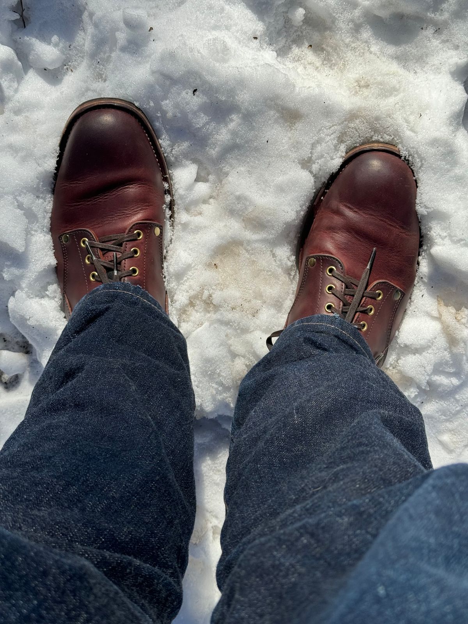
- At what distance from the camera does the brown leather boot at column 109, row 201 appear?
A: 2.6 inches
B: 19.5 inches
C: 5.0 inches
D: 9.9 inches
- B
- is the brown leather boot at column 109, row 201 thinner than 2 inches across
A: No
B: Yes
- A
